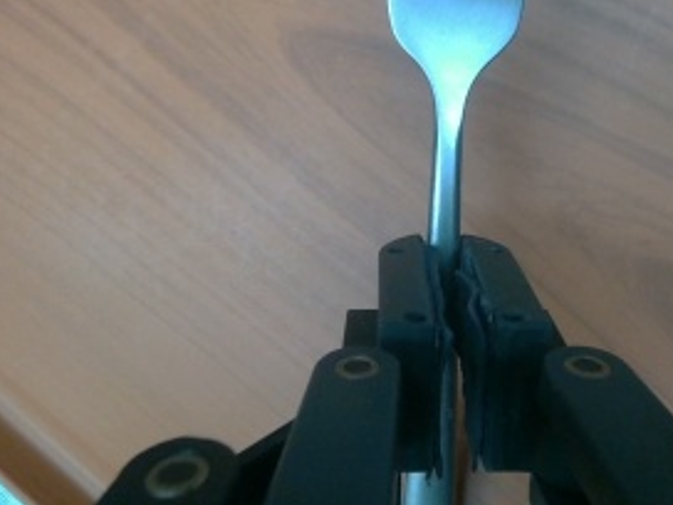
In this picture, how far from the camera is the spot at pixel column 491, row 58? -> Approximately 8.6 cm.
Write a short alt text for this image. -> Black gripper jaws holding a metal utensil over a wood-grain surface.
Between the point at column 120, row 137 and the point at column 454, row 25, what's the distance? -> Approximately 10.4 cm.
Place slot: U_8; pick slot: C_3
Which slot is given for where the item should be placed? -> Slot U_8
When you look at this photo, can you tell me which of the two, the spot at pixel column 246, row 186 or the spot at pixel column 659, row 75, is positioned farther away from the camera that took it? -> The spot at pixel column 246, row 186.
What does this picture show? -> A black robotic gripper holds a shiny metal utensil by its handle above a brown wood-grain surface, with the utensil's far end cut off by the top of the photo.
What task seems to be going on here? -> Picking up or moving a utensil
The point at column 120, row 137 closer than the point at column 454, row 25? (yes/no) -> No.
